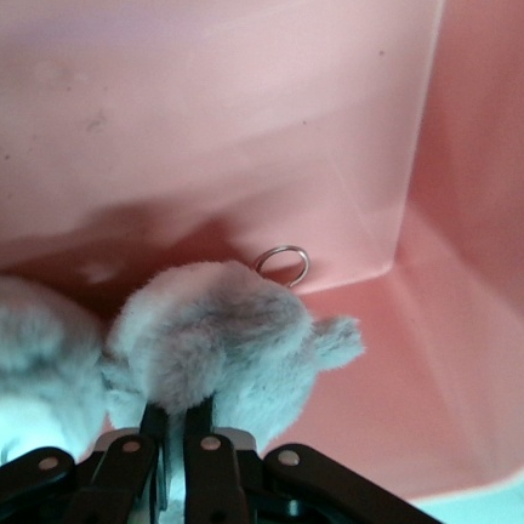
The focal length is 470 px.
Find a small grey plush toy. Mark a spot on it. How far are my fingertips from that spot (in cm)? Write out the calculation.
Where the fingertips would meet: pixel (181, 405), depth ≈ 16.4 cm
Small grey plush toy: pixel (211, 329), depth ≈ 14.2 cm
Forward = object depth − fingertip depth = 14.2 − 16.4 = -2.2 cm
Right of the fingertips ≈ 1.1 cm
Down from the fingertips ≈ -3.1 cm
Distance = √(forward² + right² + down²) = √((-2.2)² + 1.1² + (-3.1)²) = 4.0 cm
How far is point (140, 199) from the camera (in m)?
0.169
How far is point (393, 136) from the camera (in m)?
0.163
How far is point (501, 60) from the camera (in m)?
0.114
